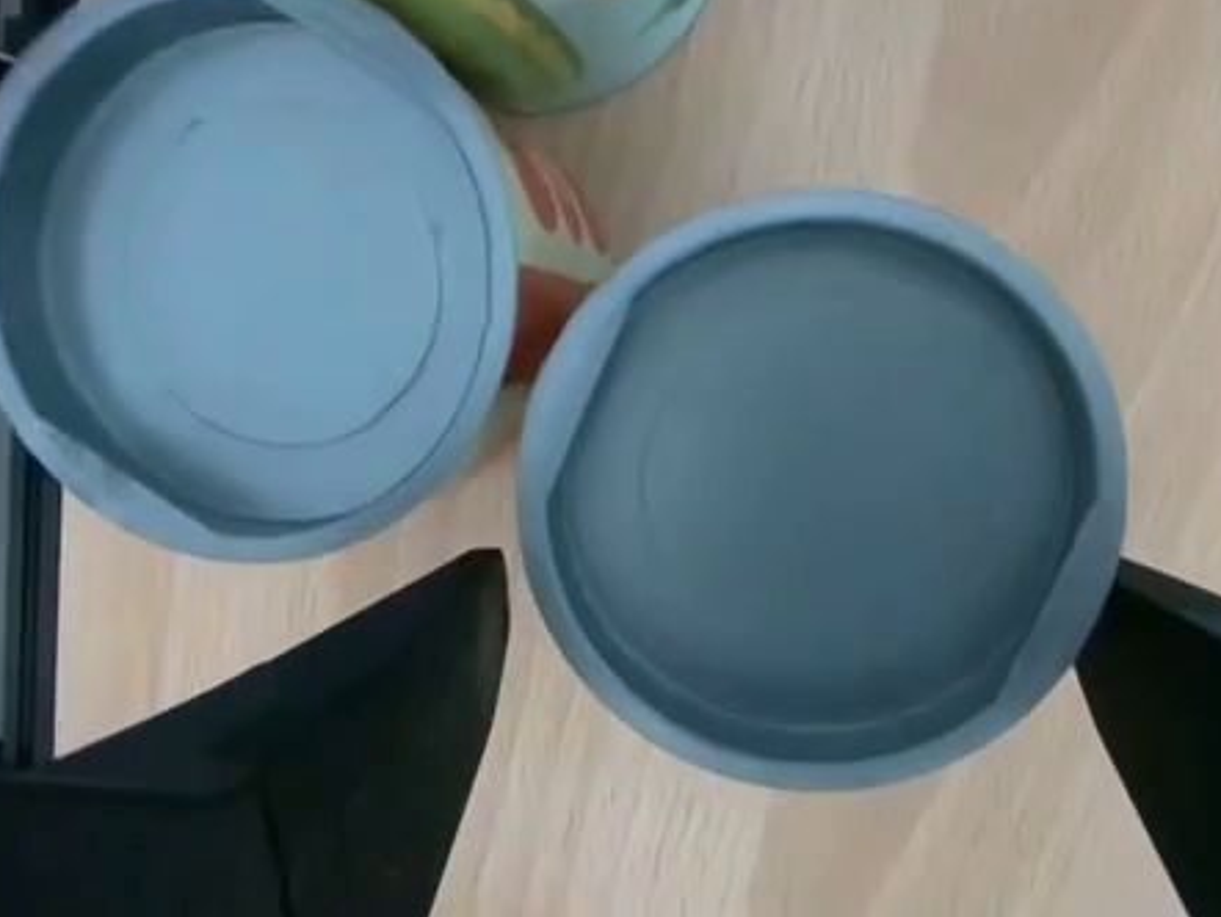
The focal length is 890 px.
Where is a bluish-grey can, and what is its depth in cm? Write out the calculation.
Position in the image: (821, 487)
Edge pixels: (517, 488), (1122, 488)
Span in pixels = 1122 − 517 = 605 px
Real span ≈ 6.3 cm
Distance = focal length × real span / span in pixels = 890 × 6.3 / 605 = 9.3 cm
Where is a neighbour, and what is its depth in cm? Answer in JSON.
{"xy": [247, 252], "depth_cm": 10.4}
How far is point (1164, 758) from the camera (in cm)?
8.6
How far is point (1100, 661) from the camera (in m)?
0.097
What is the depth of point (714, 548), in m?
0.099
